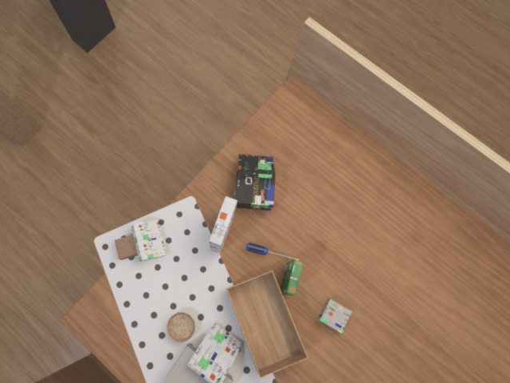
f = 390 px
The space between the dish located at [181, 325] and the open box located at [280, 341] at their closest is 10.1 centimeters.
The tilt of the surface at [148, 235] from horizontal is 34 deg.
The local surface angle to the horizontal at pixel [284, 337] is 0 deg.
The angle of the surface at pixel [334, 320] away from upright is 90 deg.
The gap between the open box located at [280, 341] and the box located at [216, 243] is 8.8 centimeters.
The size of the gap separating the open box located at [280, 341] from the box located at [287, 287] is 0.6 centimeters.
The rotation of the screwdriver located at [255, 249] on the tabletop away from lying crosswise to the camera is 13 deg.
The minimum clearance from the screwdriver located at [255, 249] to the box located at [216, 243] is 5.7 centimeters.
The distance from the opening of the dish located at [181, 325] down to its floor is 2.0 centimeters.
